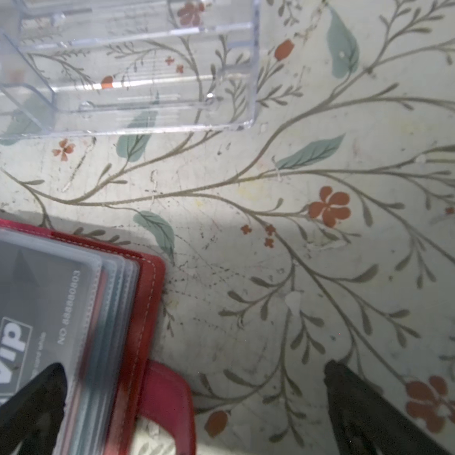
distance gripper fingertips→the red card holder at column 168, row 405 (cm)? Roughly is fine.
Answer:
2 centimetres
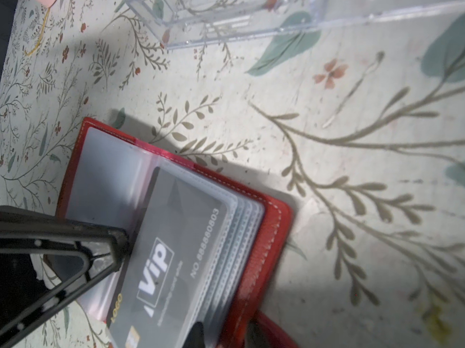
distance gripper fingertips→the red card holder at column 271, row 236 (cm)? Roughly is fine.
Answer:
4 centimetres
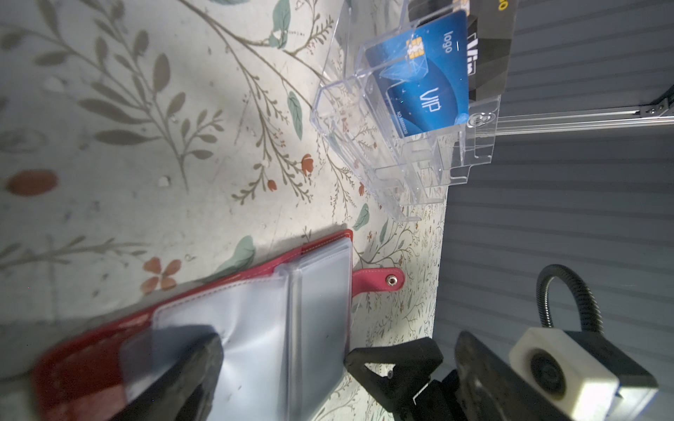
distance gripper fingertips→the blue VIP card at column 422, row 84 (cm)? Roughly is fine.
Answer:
15 centimetres
